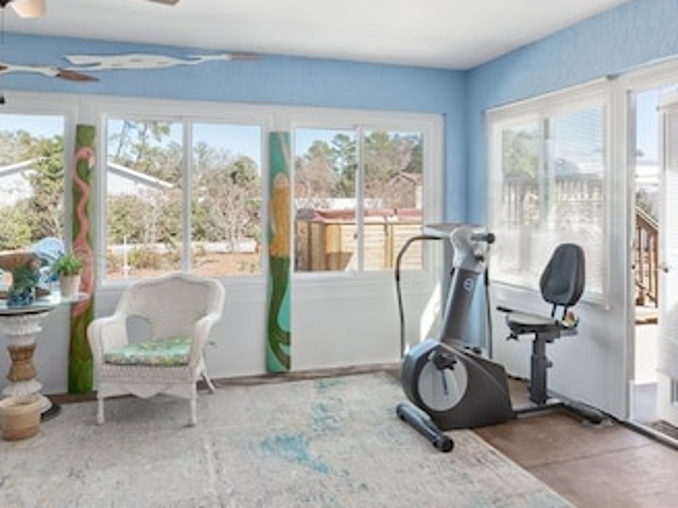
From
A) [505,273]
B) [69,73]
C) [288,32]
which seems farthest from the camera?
[505,273]

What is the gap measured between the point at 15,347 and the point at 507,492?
9.59ft

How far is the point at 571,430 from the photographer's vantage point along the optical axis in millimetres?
3414

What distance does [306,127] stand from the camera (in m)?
4.51

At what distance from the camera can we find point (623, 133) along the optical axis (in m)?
3.34

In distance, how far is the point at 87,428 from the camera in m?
3.47

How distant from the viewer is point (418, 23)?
3.53m

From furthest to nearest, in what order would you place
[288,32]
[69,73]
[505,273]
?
[505,273]
[288,32]
[69,73]

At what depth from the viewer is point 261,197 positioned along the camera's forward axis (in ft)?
14.6

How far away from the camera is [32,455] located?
3119mm

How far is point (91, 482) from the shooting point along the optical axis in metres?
2.83

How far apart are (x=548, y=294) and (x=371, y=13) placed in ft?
6.95

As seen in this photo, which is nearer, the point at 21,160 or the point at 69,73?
the point at 69,73

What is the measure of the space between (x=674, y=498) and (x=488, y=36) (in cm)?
293

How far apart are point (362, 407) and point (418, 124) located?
2.42 m

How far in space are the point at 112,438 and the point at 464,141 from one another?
3532mm

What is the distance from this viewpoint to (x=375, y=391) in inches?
161

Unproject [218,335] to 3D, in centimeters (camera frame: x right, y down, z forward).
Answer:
(-92, 60, 438)

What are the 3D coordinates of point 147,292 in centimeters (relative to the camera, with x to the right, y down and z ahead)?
(-133, 24, 398)

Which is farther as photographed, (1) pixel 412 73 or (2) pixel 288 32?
(1) pixel 412 73

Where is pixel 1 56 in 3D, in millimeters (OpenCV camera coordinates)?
(-2353, -1389, 3778)

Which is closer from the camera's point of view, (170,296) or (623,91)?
(623,91)

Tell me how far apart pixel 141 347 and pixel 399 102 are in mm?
2805
